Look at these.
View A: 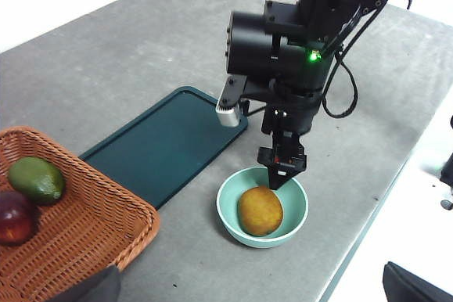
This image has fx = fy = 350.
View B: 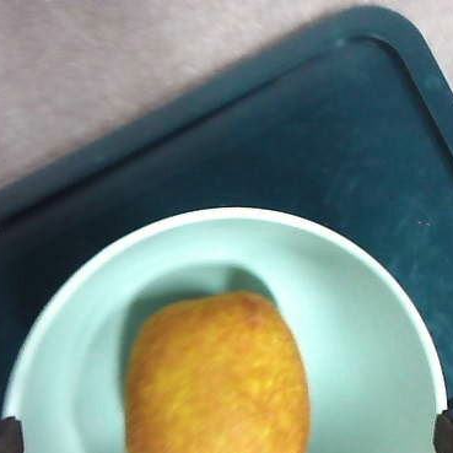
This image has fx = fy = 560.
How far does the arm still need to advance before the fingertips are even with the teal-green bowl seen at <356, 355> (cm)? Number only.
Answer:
6
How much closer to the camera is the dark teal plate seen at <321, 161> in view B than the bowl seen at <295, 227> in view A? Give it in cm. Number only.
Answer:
24
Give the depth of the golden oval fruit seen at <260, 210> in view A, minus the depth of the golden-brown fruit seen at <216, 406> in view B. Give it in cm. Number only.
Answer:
31
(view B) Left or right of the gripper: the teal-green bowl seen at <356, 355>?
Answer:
right
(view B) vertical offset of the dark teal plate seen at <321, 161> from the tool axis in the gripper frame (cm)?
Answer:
up: 4
